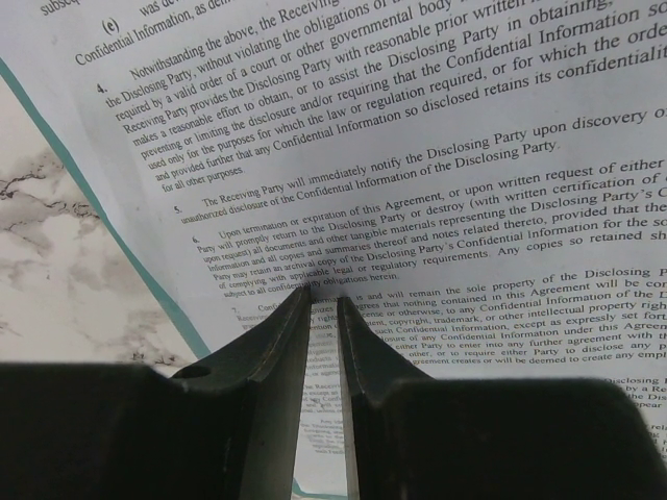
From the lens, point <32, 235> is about 17.3 cm away.
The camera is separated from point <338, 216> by 12.9 cm.
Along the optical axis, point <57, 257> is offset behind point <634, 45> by 9.1 cm.
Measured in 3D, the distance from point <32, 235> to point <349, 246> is 14.0 cm.
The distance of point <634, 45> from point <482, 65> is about 3.1 cm.
